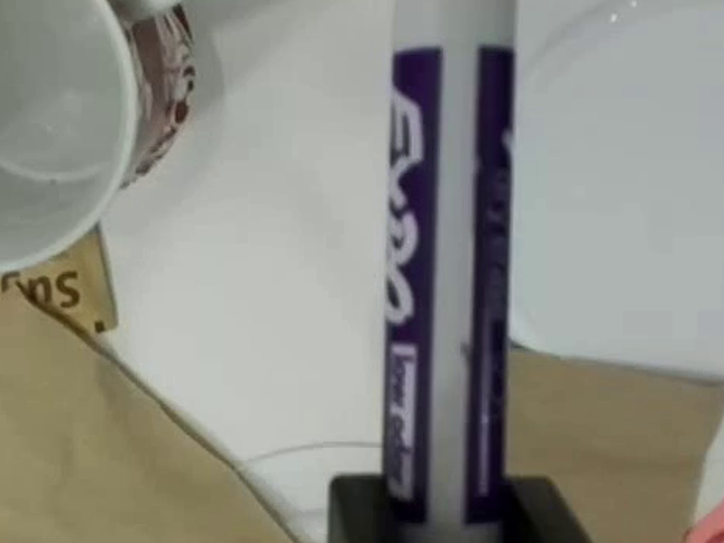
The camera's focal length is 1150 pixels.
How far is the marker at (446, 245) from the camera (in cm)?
16.2
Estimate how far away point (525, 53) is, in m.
0.359
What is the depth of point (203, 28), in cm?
36.9
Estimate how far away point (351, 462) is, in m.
0.426
